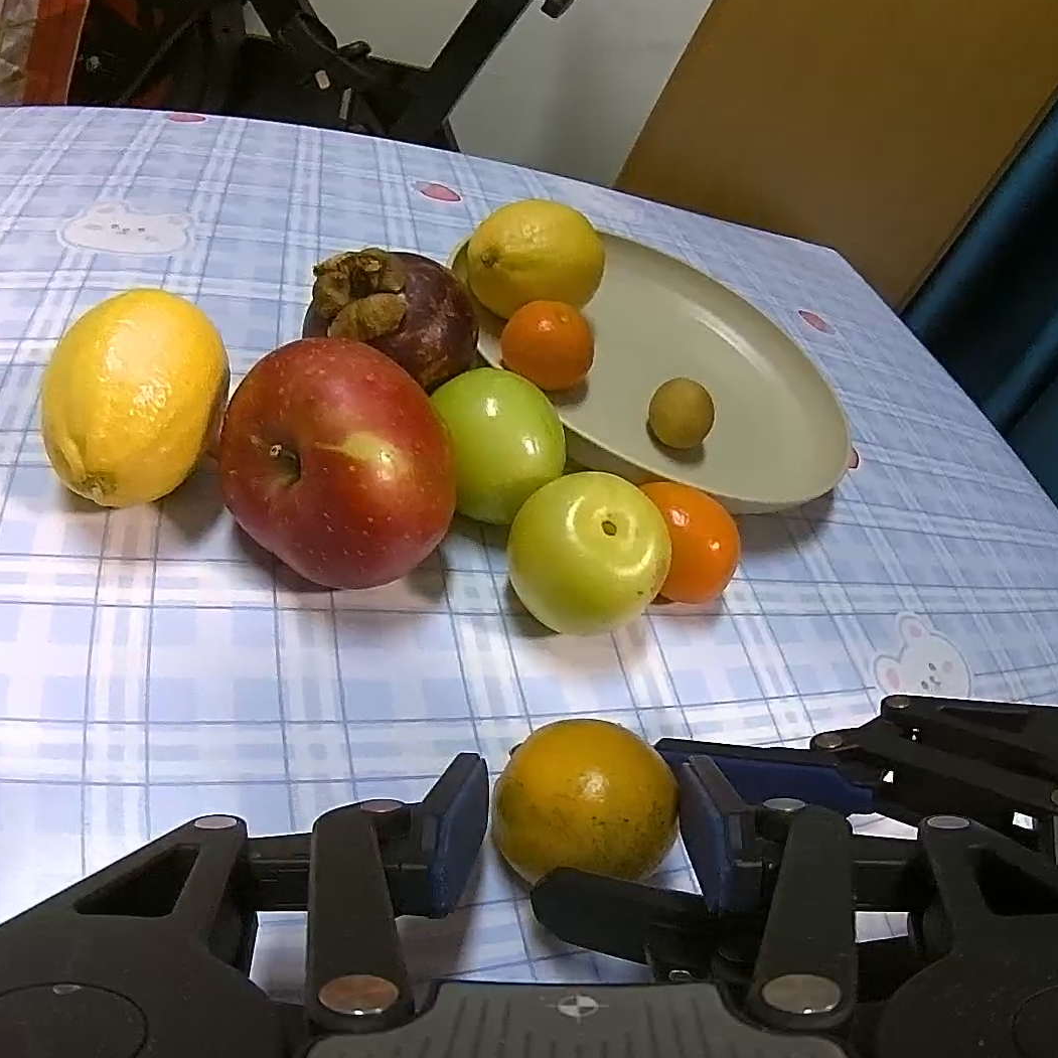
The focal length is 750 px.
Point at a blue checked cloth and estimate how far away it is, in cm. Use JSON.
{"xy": [91, 681], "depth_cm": 15.3}
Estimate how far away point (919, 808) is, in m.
0.159
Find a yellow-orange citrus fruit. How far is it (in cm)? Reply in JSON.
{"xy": [586, 801], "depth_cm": 14.4}
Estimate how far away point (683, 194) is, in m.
0.639
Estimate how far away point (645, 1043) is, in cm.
5.3
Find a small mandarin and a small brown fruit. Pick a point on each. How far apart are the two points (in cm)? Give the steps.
Small mandarin: at (549, 345), depth ≈ 26.8 cm
Small brown fruit: at (679, 411), depth ≈ 28.2 cm
Difference across the image ≈ 5.4 cm
Depth difference = 28.2 − 26.8 = 1.4 cm
Total distance = √(difference across the image² + depth difference²) = √(5.4² + 1.4²) = 5.6 cm
